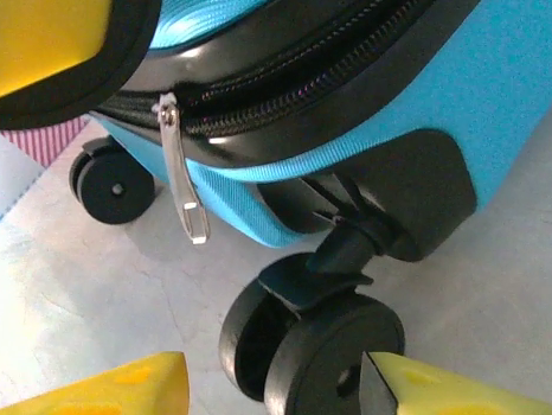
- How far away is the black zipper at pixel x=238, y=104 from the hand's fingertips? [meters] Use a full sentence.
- The Euclidean distance from the gripper fingertips to the black zipper at pixel x=238, y=104 is 0.065 meters.
